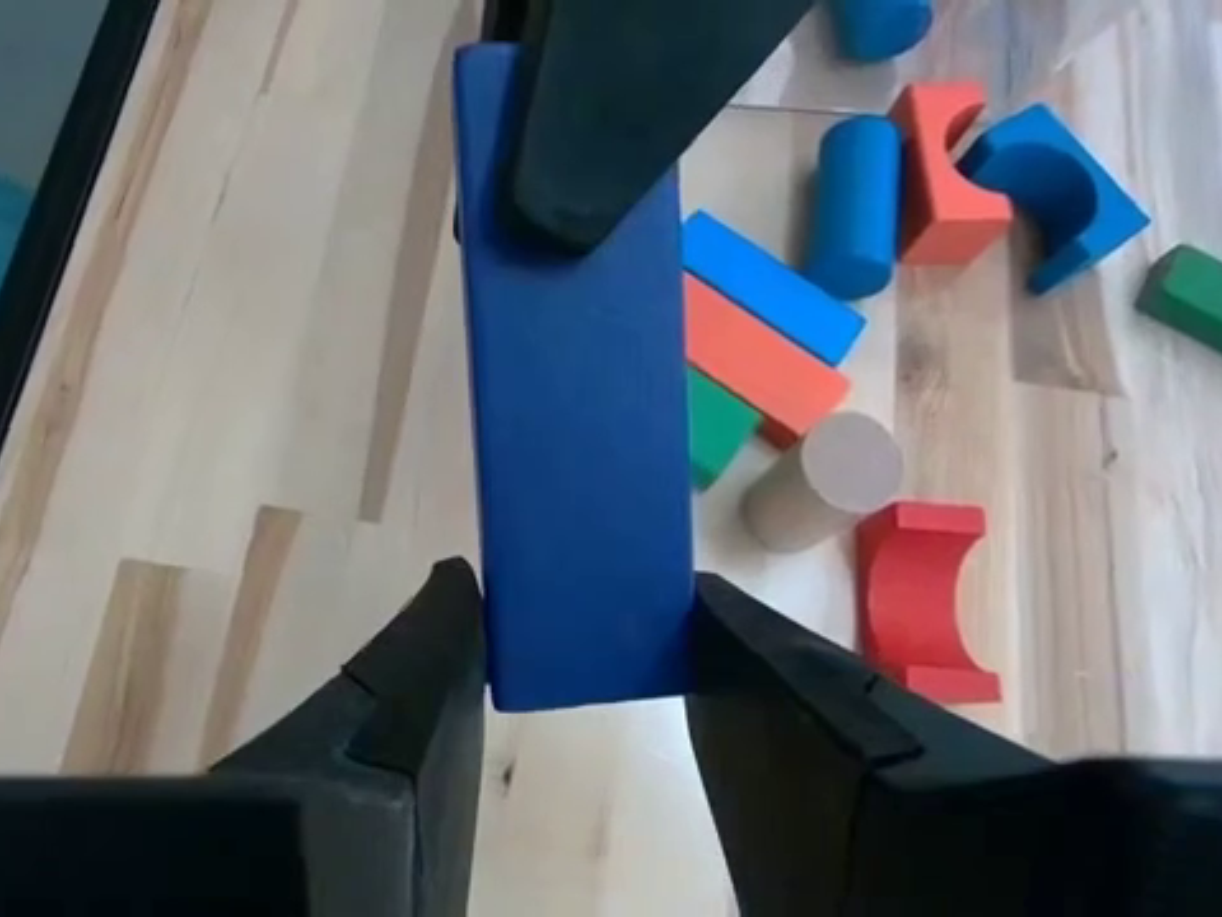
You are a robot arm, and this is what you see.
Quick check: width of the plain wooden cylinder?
0.027 meters

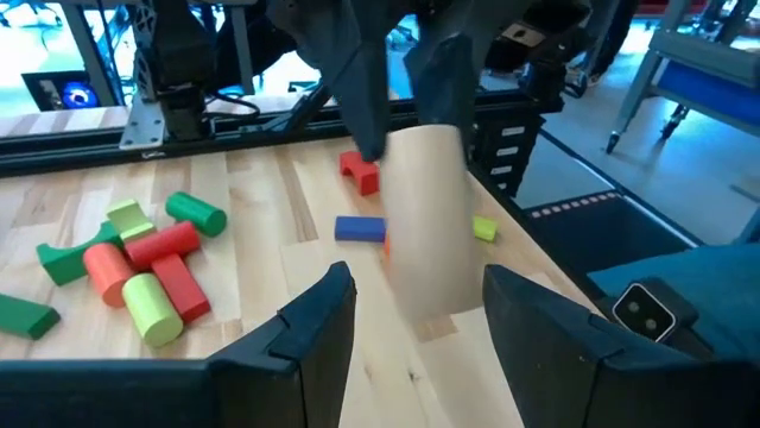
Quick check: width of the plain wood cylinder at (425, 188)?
0.028 meters

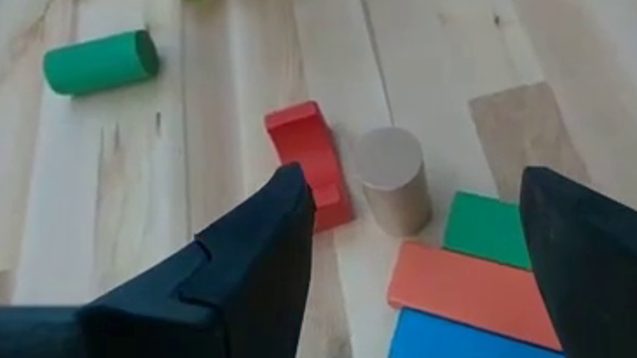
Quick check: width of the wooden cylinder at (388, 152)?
0.026 meters

